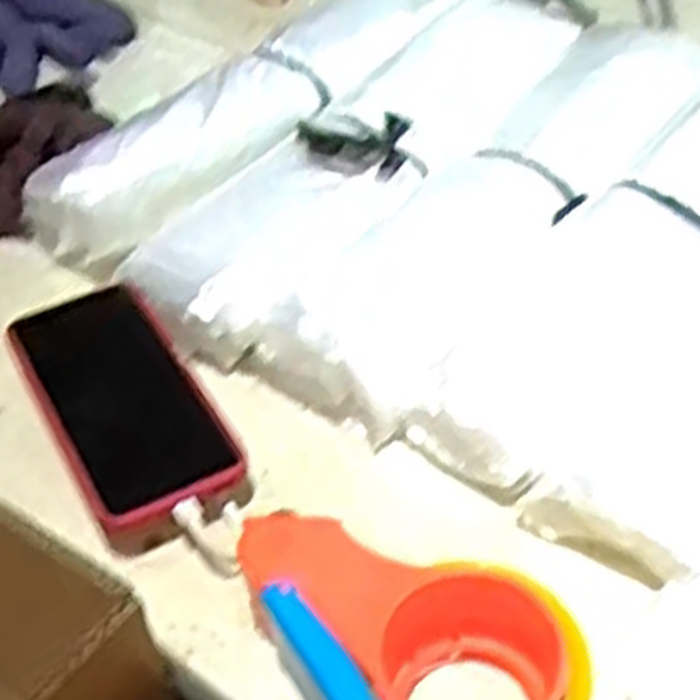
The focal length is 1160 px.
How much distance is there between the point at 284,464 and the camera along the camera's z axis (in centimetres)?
63.8

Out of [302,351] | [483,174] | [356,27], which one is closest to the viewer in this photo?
[302,351]

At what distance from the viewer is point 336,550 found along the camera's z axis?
497 millimetres

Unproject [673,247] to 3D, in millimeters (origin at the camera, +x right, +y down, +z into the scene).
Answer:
(185, -59, 656)

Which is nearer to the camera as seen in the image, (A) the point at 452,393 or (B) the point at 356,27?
(A) the point at 452,393

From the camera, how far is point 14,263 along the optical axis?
2.417 ft

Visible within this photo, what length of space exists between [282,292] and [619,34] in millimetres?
362

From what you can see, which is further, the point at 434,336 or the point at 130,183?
the point at 130,183

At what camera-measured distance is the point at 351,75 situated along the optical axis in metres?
0.79

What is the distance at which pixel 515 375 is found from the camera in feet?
1.87

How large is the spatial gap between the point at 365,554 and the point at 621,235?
0.27 meters

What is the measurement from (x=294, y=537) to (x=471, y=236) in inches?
8.94

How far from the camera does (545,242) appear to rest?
659 mm

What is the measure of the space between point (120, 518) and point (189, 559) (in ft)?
0.14

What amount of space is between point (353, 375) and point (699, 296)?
19.2cm

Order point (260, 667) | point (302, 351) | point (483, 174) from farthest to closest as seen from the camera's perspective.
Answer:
point (483, 174) > point (302, 351) > point (260, 667)

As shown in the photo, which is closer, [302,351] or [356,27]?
[302,351]

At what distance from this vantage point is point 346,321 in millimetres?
604

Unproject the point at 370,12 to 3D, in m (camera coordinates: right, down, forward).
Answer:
(0.015, -0.254, 0.865)

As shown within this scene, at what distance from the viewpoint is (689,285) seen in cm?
62.9

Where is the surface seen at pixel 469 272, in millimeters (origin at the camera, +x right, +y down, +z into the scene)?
(64, -42, 618)

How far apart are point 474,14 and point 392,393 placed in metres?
0.36

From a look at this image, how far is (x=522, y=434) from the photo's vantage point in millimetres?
561
